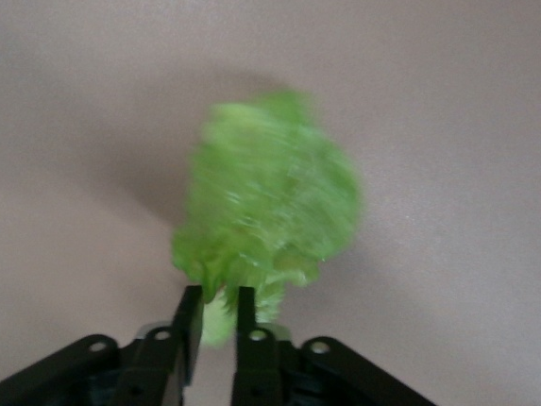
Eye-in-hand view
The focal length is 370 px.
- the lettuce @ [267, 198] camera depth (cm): 17
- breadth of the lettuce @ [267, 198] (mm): 106
